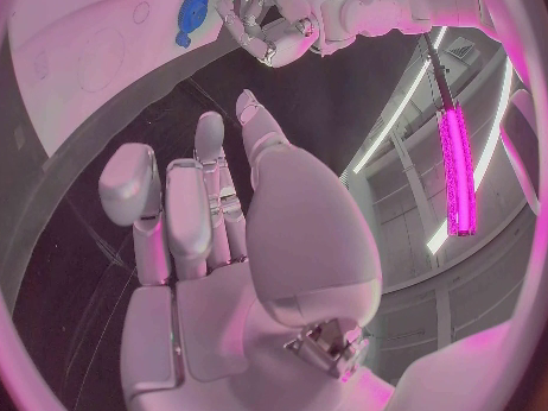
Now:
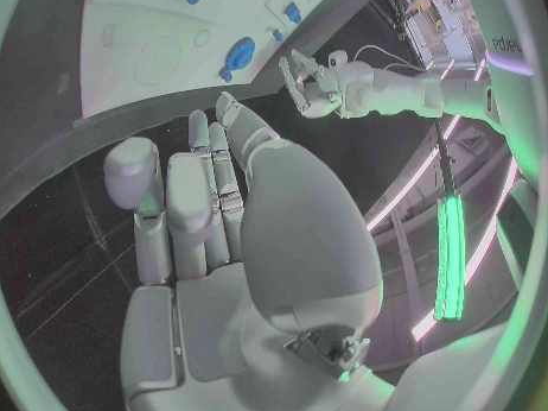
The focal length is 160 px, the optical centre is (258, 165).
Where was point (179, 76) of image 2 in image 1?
[131, 64]
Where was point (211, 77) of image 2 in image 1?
[167, 49]
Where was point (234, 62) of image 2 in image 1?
[188, 23]
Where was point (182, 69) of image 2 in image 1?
[130, 55]
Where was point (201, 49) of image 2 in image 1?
[144, 25]
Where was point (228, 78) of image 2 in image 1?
[186, 44]
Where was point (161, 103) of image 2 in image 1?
[123, 100]
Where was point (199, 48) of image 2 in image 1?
[142, 24]
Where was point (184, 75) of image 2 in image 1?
[136, 60]
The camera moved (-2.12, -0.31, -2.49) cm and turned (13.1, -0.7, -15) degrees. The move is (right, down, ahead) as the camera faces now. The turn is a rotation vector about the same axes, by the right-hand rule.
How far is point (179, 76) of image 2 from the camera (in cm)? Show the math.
Match in image 1: (131, 64)
Lens distortion: too large to triangulate
Depth by eye: about 21.2 cm
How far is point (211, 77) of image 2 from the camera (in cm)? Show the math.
Match in image 1: (167, 49)
Lens distortion: too large to triangulate
Depth by eye: about 27.9 cm
